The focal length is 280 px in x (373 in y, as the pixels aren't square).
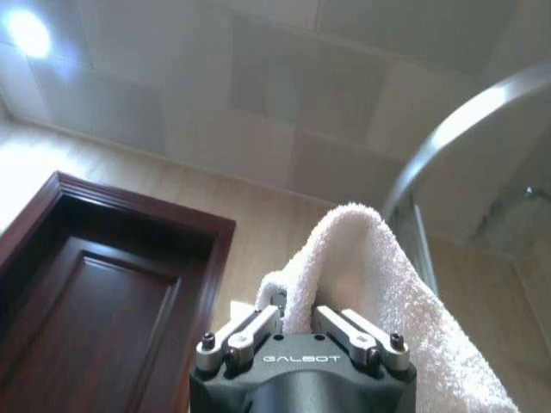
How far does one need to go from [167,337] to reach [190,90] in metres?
0.754

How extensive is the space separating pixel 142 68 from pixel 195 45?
0.266m

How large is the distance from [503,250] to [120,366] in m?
1.735

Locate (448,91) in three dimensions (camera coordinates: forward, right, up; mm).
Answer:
(1016, 621, 333)

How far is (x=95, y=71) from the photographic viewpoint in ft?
3.917

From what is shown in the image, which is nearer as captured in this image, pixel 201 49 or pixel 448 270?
pixel 201 49

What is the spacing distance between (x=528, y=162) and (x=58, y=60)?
6.482ft

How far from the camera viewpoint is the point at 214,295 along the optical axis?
3.493ft

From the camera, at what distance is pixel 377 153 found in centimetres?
120.4

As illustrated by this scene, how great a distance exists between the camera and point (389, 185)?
4.124 ft

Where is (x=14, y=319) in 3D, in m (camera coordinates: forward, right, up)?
(1.020, -0.973, -0.294)

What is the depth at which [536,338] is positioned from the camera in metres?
1.191

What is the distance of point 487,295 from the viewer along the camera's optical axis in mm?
1271

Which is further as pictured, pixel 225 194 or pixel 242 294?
pixel 225 194

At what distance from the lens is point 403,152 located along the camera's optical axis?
1.172 m

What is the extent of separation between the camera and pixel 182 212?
1233mm

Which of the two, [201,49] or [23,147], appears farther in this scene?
[23,147]

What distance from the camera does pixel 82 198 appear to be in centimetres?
120.9

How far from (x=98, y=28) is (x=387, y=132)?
1192mm

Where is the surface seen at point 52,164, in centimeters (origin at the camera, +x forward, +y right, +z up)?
(128.9, -105.4, 16.9)

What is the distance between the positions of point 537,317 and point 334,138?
1.088 m
